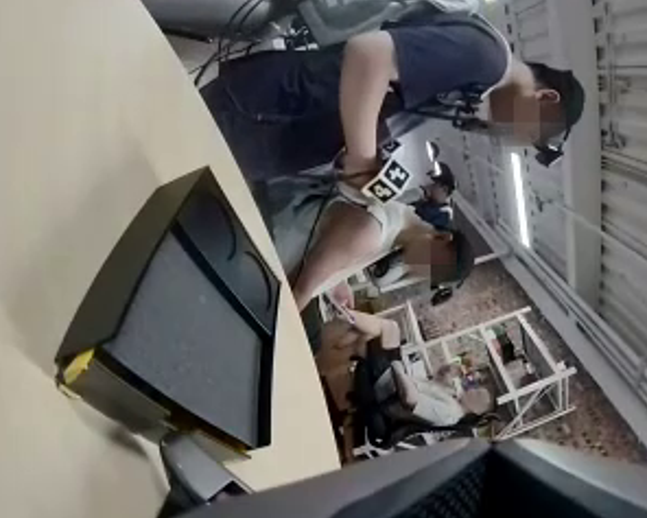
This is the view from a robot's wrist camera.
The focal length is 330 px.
How far is pixel (226, 331) from me, looking through this camera (feet)?
Answer: About 1.2 feet
How far off is pixel (632, 320) from whoever took this picture (feet)?
Answer: About 6.9 feet
Say which is nearer to the lens: pixel (628, 213) or pixel (210, 272).
Answer: Pixel (210, 272)
Can you tell how much farther the camera is from pixel (617, 202) than from pixel (259, 355) (feet)?
Answer: About 5.5 feet
Estimate how far from the lens pixel (630, 344) is. Report lengths in feet.
Answer: About 7.2 feet
How much is the distance from pixel (632, 320) to pixel (226, 331) (feet)?
Answer: About 11.2 feet
